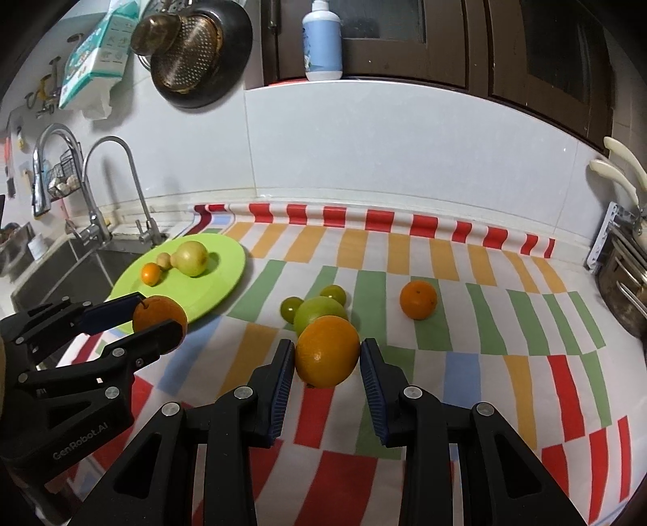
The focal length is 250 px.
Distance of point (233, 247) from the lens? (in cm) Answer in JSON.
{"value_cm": 34.9}
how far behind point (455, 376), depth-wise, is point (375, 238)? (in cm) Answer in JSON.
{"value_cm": 19.0}
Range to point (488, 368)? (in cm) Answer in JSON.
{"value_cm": 19.9}
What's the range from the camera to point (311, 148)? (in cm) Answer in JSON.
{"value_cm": 36.5}
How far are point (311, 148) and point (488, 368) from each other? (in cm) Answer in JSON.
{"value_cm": 39.1}
